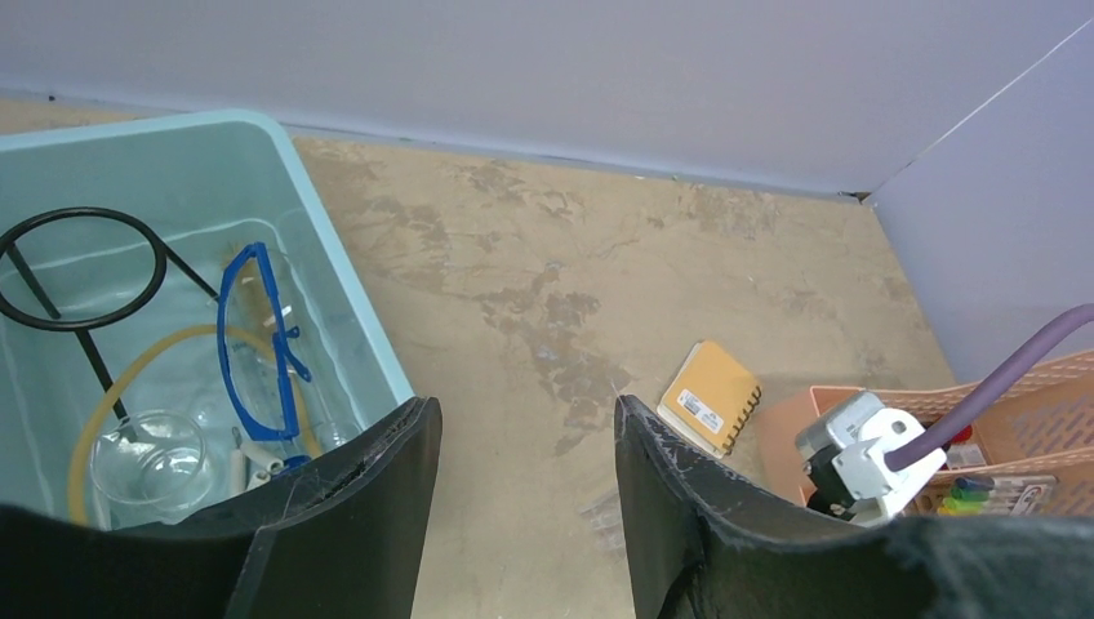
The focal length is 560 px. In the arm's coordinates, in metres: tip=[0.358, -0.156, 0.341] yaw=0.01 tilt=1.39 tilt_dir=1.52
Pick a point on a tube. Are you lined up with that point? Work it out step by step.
Tube: pixel (207, 329)
Spot straight below the gripper: (398, 563)
Gap right in the image ≈ -0.164 m
Gap up in the image ≈ 0.146 m
Image right, in the arm's axes = (cos(yaw), sin(yaw)) = (cos(0.01), sin(0.01)) = (1.000, 0.010)
Image up, in the arm's axes = (-sin(yaw), cos(yaw)) = (-0.010, 1.000)
Move = gap right * image right + gap up * image up = -0.164 * (1.000, 0.010) + 0.146 * (-0.010, 1.000) = (-0.165, 0.144) m
New position = tip + move = (0.358, -0.156) + (-0.165, 0.144) = (0.193, -0.012) m
Distance to move = sqrt((-0.165)^2 + 0.144^2) = 0.219 m
Lined up (within 0.02 m)? 0.219 >= 0.02, so no
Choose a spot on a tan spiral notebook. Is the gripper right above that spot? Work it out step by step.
Tan spiral notebook: pixel (708, 405)
Spot straight below the gripper: (398, 563)
Gap right in the image ≈ 0.281 m
Gap up in the image ≈ 0.157 m
Image right, in the arm's axes = (cos(yaw), sin(yaw)) = (cos(0.01), sin(0.01)) = (1.000, 0.010)
Image up, in the arm's axes = (-sin(yaw), cos(yaw)) = (-0.010, 1.000)
Move = gap right * image right + gap up * image up = 0.281 * (1.000, 0.010) + 0.157 * (-0.010, 1.000) = (0.279, 0.160) m
New position = tip + move = (0.358, -0.156) + (0.279, 0.160) = (0.637, 0.004) m
Distance to move = sqrt(0.279^2 + 0.160^2) = 0.322 m
Lined up (within 0.02 m)? 0.322 >= 0.02, so no
